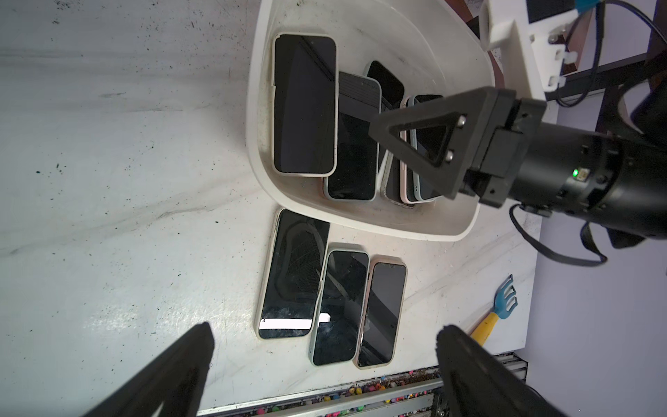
> How far into the scene is the uppermost phone at (304, 52), counting from the camera?
0.262 metres
> How broad is the uppermost phone at (304, 52)?
0.072 metres
